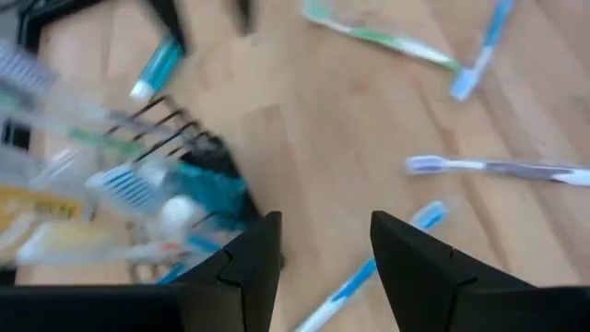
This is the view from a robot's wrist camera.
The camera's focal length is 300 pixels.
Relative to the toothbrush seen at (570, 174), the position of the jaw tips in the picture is lower.
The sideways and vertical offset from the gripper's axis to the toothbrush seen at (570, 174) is 20.8 centimetres to the right and 3.0 centimetres down.
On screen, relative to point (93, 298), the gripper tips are higher.
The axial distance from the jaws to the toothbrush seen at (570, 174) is 12.6 centimetres.
